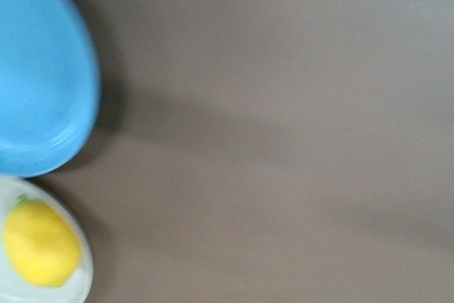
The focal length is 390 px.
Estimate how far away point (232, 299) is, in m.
0.407
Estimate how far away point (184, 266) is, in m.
0.397
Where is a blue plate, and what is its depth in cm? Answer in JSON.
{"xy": [0, 67], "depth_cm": 32.6}
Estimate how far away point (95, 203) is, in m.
0.382
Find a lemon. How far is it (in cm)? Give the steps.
Location: (40, 243)
Opposite edges: (7, 218), (72, 272)
Span in the image = √((72 − 7)² + (272 − 218)²) = 85 px
Actual span ≈ 7.9 cm
Depth = focal length × actual span ÷ span in the image = 390 × 7.9 ÷ 85 = 36.2 cm
